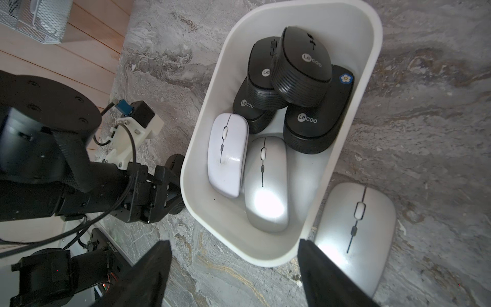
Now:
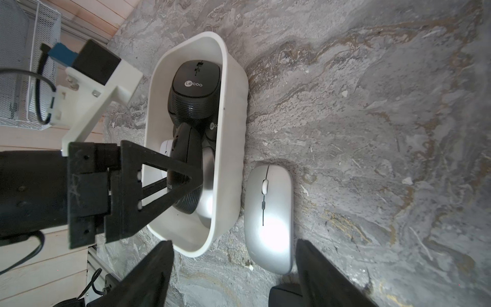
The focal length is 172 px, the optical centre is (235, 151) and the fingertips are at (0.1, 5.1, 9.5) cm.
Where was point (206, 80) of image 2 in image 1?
[324, 60]
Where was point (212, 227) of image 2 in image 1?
[290, 245]
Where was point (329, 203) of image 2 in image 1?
[434, 253]
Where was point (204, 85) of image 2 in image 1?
[323, 66]
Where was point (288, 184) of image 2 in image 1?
[392, 218]
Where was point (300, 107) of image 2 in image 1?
[424, 133]
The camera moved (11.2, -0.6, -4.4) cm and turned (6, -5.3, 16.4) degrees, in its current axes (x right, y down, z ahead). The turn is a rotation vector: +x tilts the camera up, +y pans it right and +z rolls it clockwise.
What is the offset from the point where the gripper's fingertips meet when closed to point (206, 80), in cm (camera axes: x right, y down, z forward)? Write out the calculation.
In image 1: (324, 60)
Lens distortion: small
Without the rotation = (324, 60) rotated by (-6, 5.3, -16.4) degrees = (312, 55)
Shift in x = 312 - 206 = 106 px
Pixels from centre = 312 - 235 = 77 px
Depth = (focal length · move right - pixels from centre · move ahead) / shift = (172 · 11.2 - 77 · (-4.4)) / 106 = (1926.4 - (-338.8)) / 106 = 2265.2 / 106 = 21.4 cm
Right of the camera ≈ -3.7 cm
Down from the camera ≈ -8.3 cm
From the fingertips = (right, down, depth) - fingertips = (-3.7, -8.3, 21.4) - (0.1, 5.1, 9.5) = (-3.8, -13.4, 11.9) cm
If I closed now, would that point be between the fingertips? no
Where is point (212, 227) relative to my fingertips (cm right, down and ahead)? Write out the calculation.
In image 1: (290, 245)
Lens distortion: small
Without the rotation = (290, 245) rotated by (-6, 5.3, -16.4) degrees = (342, 250)
Shift in x = 342 - 212 = 130 px
Pixels from centre = 342 - 235 = 107 px
Depth = (focal length · move right - pixels from centre · move ahead) / shift = (172 · 11.2 - 107 · (-4.4)) / 130 = (1926.4 - (-470.8)) / 130 = 2397.2 / 130 = 18.4 cm
Right of the camera ≈ -2.5 cm
Down from the camera ≈ 7.6 cm
From the fingertips = (right, down, depth) - fingertips = (-2.5, 7.6, 18.4) - (0.1, 5.1, 9.5) = (-2.6, 2.5, 8.9) cm
If I closed now, would that point be between the fingertips? no
